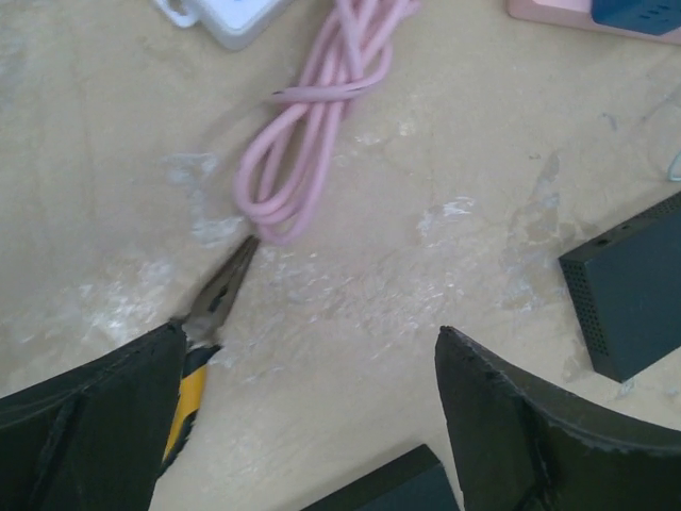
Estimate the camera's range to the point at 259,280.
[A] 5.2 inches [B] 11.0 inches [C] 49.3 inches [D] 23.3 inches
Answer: B
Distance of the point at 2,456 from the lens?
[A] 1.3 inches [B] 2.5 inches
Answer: B
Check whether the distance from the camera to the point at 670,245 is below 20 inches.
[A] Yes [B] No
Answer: A
